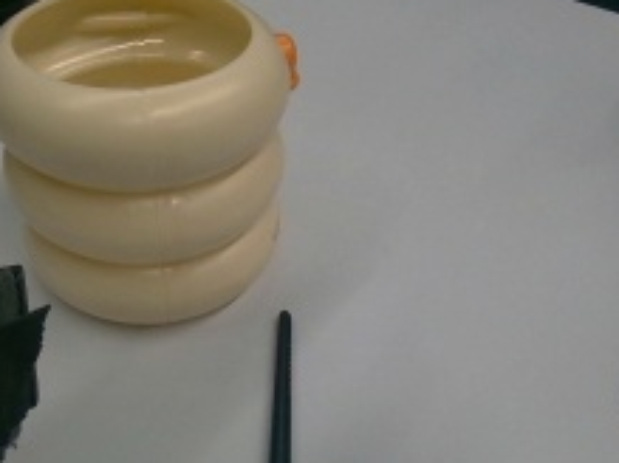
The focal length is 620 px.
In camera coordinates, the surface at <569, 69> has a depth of 16.8 in.
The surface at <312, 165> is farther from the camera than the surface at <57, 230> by 4.8 in.
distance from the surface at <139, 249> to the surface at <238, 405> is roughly 2.6 in
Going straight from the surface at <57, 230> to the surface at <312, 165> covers 6.0 in.
